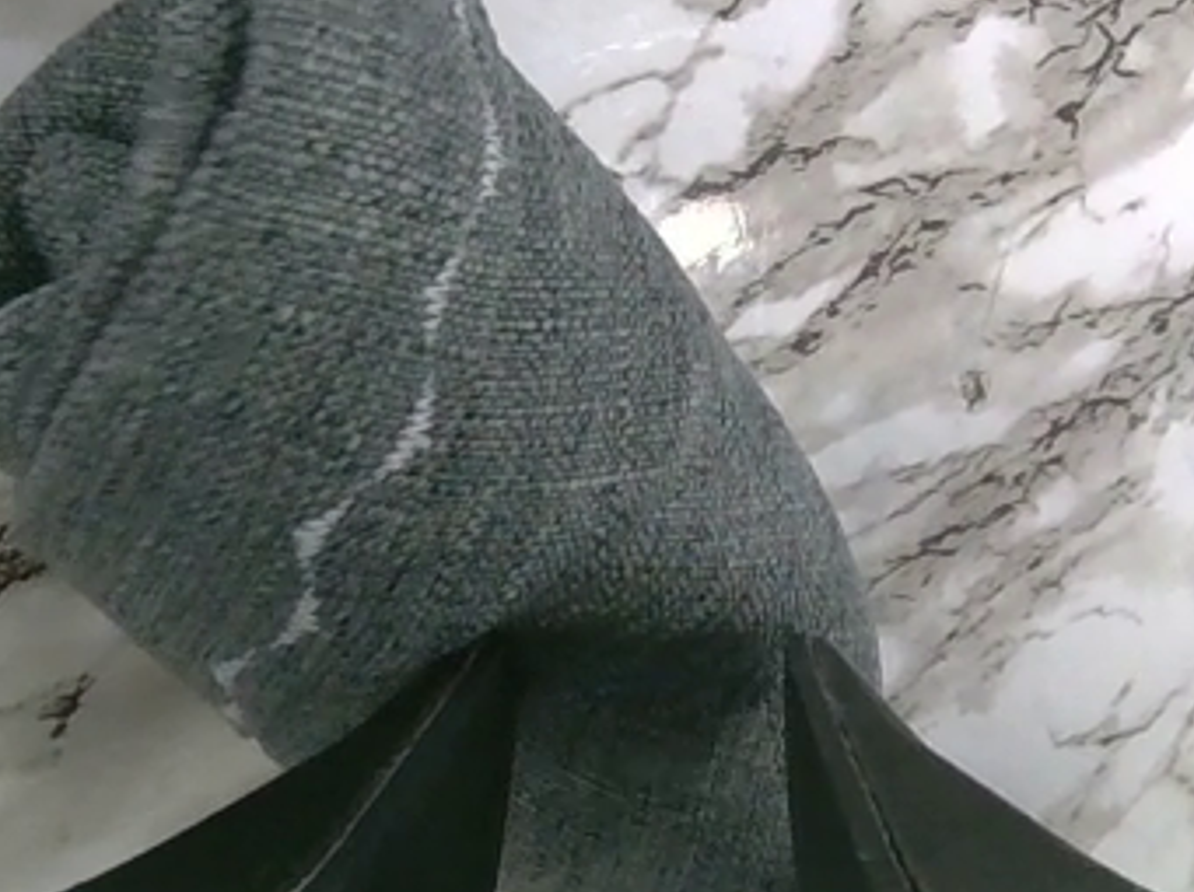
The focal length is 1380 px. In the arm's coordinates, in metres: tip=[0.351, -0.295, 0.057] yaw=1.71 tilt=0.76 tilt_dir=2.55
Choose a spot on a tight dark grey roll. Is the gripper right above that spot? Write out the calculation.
Tight dark grey roll: pixel (337, 372)
Spot straight below the gripper: (644, 665)
Error right in the picture ≈ -0.032 m
Error up in the picture ≈ 0.038 m
Picture right, in the arm's axes = (cos(yaw), sin(yaw)) = (cos(1.71), sin(1.71)) = (-0.139, 0.990)
Picture up, in the arm's axes = (-sin(yaw), cos(yaw)) = (-0.990, -0.139)
Move = error right × picture right + error up × picture up = -0.032 × (-0.139, 0.990) + 0.038 × (-0.990, -0.139) = (-0.033, -0.037) m
Goal = tip + move = (0.351, -0.295) + (-0.033, -0.037) = (0.318, -0.332) m
Length of the move = √((-0.033)² + (-0.037)²) = 0.050 m
Lined up (within 0.02 m)? 0.050 ≥ 0.02, so no
